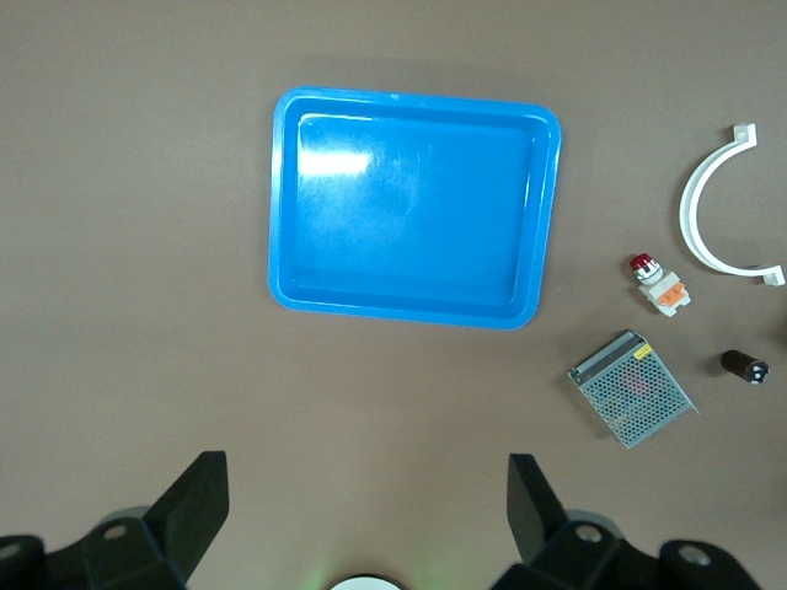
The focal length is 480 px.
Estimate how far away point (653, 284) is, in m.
0.577
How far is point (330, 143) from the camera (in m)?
0.580
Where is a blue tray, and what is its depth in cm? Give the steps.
Position in the image: (411, 202)
Edge pixels: (272, 194), (548, 219)
Size in the image = √((548 − 272)² + (219 − 194)²) = 277 px
Physical size ≈ 33.0 cm
Distance from the camera = focal length × physical size ÷ size in the image = 480 × 33.0 ÷ 277 = 57.2 cm
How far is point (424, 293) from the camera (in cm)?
61.3
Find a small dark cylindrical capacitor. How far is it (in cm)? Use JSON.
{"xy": [753, 369], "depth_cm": 56.6}
